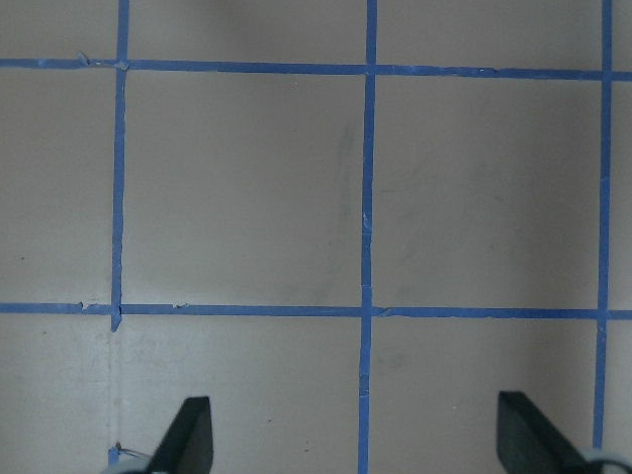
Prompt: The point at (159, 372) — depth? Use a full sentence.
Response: The point at (159, 372) sits 18.3 inches from the camera.

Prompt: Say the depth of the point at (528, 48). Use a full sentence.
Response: The point at (528, 48) lies at roughly 18.1 inches from the camera.

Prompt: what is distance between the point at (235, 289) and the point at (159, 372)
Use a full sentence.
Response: The vector from the point at (235, 289) to the point at (159, 372) has a length of 4.4 inches.

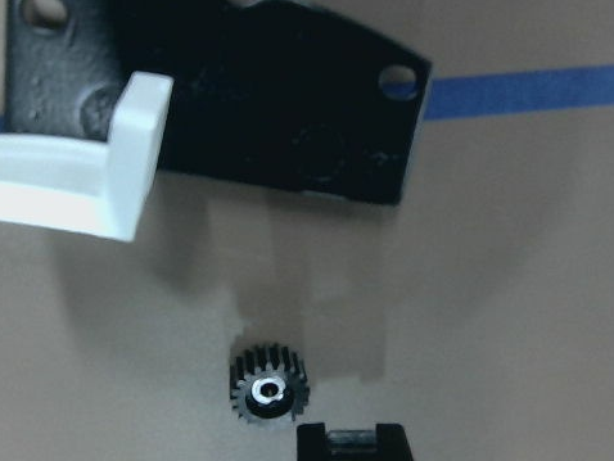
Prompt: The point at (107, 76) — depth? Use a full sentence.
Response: The point at (107, 76) sits 5.0 inches from the camera.

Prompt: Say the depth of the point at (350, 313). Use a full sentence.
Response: The point at (350, 313) lies at roughly 6.5 inches from the camera.

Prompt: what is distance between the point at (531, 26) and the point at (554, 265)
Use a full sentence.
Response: The vector from the point at (531, 26) to the point at (554, 265) has a length of 2.6 inches.

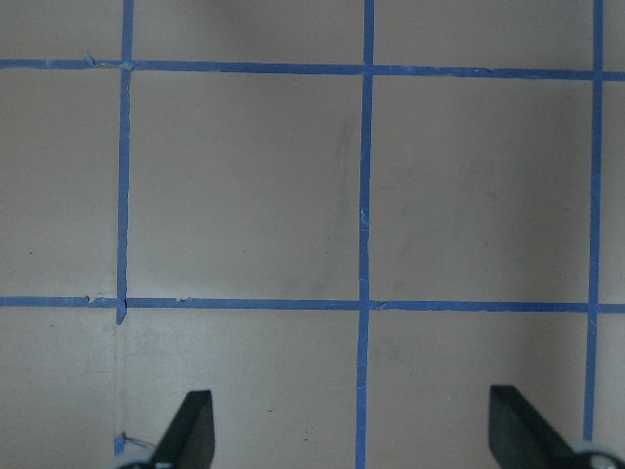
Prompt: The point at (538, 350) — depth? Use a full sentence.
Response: The point at (538, 350) sits 18.5 inches from the camera.

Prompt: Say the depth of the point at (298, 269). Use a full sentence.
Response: The point at (298, 269) lies at roughly 18.2 inches from the camera.

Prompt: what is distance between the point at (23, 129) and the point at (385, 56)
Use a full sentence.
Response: The vector from the point at (23, 129) to the point at (385, 56) has a length of 14.6 inches.

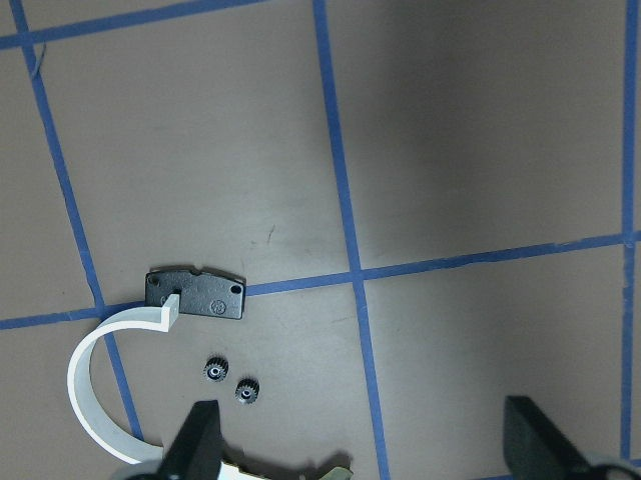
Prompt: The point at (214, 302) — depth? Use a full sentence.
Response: The point at (214, 302) sits 17.1 inches from the camera.

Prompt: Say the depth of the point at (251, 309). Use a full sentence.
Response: The point at (251, 309) lies at roughly 17.5 inches from the camera.

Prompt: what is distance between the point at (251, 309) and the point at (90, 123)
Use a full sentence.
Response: The vector from the point at (251, 309) to the point at (90, 123) has a length of 8.7 inches.

